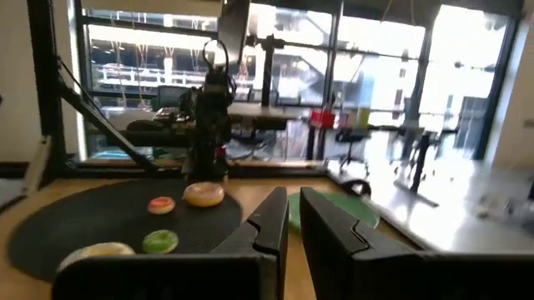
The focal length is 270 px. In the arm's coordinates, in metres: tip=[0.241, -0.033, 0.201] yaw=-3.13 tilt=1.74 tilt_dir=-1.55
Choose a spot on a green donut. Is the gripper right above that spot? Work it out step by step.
Green donut: at (160, 242)
Spot straight below the gripper: below the picture
Gap right in the picture ≈ -0.166 m
Gap up in the picture ≈ 0.270 m
Picture right, in the arm's axes = (cos(yaw), sin(yaw)) = (cos(-3.13), sin(-3.13)) = (-1.000, -0.012)
Picture up, in the arm's axes = (-sin(yaw), cos(yaw)) = (0.012, -1.000)
Move = gap right * picture right + gap up * picture up = -0.166 * (-1.000, -0.012) + 0.270 * (0.012, -1.000) = (0.169, -0.268) m
Target = tip + move = (0.241, -0.033) + (0.169, -0.268) = (0.410, -0.301) m
Distance to move = sqrt(0.169^2 + (-0.268)^2) = 0.317 m
Lined up (within 0.02 m)? 0.317 >= 0.02, so no
